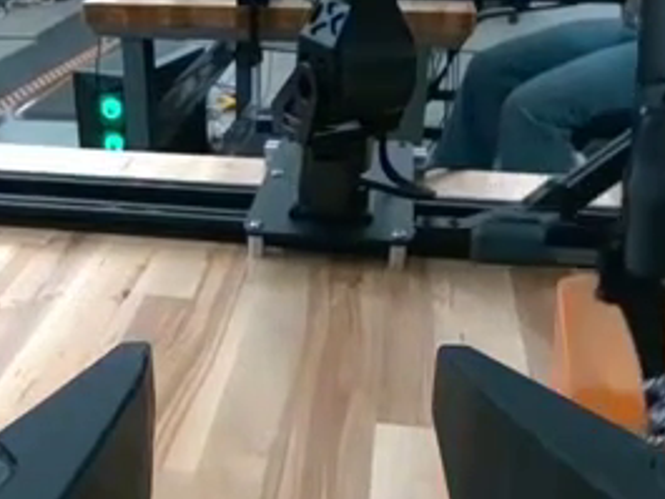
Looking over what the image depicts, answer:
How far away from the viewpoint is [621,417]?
1.524 feet

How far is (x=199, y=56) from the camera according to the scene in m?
2.34

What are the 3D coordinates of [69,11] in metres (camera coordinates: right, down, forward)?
(-1.718, -1.550, 5.105)

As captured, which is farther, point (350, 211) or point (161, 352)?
point (350, 211)

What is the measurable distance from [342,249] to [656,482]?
57.2 centimetres

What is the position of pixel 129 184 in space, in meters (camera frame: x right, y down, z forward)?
(-0.185, -0.059, 0.720)

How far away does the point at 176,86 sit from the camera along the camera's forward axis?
2109mm

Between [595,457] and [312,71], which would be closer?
[595,457]

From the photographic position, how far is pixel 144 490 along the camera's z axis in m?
0.09

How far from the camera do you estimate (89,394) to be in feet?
0.28

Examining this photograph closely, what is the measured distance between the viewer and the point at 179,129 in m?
2.18

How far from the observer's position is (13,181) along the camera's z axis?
28.59 inches

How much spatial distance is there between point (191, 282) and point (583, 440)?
1.786 feet

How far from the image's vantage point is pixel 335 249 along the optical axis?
64.5 cm

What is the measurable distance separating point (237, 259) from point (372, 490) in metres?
0.27

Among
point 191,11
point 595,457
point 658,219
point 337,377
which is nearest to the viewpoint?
point 595,457

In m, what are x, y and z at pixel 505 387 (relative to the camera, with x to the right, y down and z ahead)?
(0.019, 0.015, 0.094)

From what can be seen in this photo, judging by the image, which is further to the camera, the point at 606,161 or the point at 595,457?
the point at 606,161

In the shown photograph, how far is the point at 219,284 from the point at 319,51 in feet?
0.61

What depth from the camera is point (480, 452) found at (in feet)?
0.30

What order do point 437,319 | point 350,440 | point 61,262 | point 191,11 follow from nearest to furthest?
point 350,440 < point 437,319 < point 61,262 < point 191,11

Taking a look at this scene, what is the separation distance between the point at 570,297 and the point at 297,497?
193mm

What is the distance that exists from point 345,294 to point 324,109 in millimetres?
140
